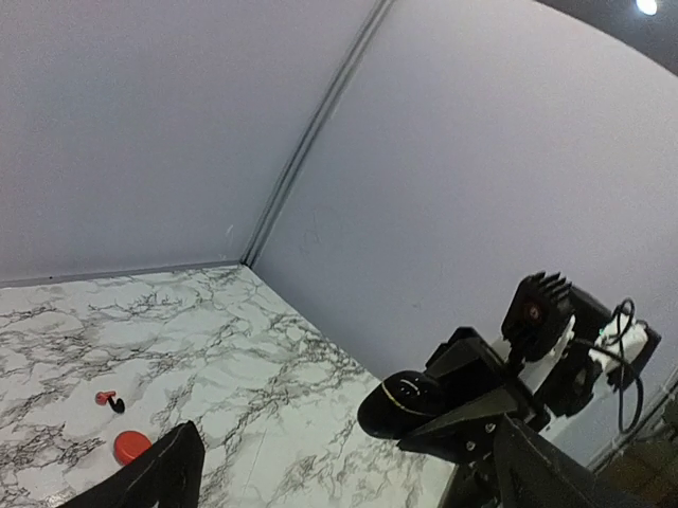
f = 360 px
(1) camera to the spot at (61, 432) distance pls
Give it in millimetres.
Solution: 300
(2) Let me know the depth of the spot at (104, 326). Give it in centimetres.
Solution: 48.5
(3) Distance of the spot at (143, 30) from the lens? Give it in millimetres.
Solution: 410
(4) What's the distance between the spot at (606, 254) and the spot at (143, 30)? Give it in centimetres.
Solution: 91.1
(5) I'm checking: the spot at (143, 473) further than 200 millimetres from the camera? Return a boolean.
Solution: False
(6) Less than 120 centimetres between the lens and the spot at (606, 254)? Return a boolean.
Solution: True
